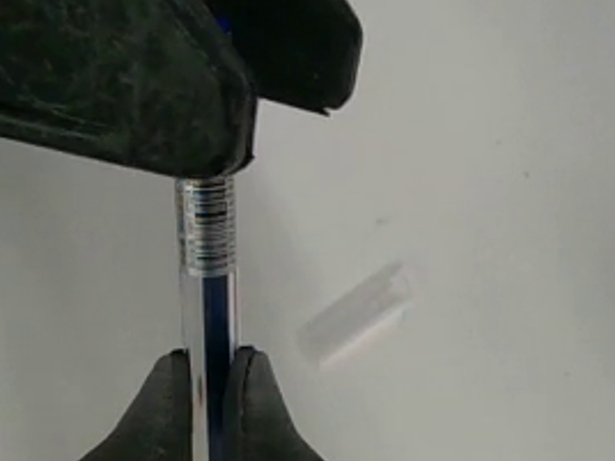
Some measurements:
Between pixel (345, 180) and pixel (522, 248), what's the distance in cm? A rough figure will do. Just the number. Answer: 7
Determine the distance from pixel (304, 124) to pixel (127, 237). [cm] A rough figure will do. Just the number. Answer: 9
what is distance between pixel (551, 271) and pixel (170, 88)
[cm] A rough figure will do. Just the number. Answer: 23
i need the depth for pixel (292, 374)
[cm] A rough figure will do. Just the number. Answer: 33
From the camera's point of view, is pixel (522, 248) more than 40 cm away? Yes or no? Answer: no
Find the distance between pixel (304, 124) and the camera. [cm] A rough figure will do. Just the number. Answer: 35
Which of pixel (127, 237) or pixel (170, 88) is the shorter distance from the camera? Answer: pixel (170, 88)
